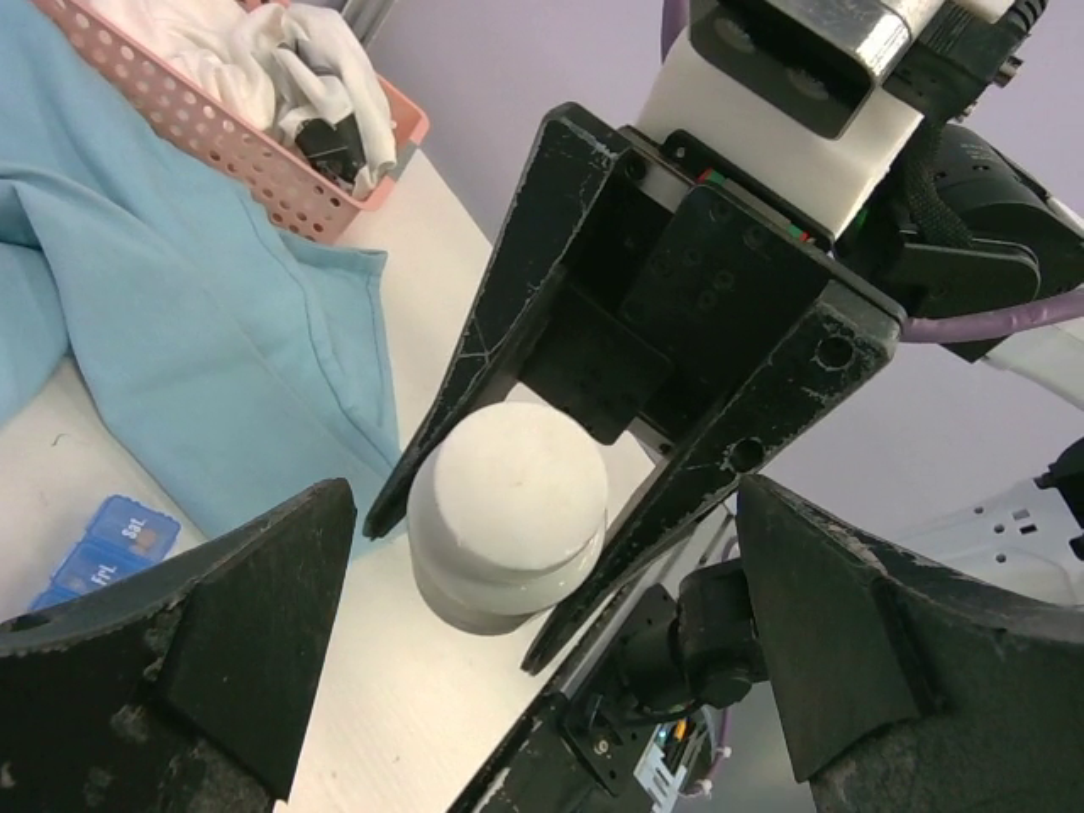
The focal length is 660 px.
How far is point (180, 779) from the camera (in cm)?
7.9
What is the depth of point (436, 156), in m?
0.846
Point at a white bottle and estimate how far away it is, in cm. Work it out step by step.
Location: (505, 508)
Edge pixels: (407, 518), (605, 518)
Apparent span = 605 − 407 = 198 px
Real span ≈ 4.4 cm
Distance from the camera = focal length × real span ÷ apparent span = 660 × 4.4 ÷ 198 = 14.7 cm
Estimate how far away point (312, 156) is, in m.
0.507
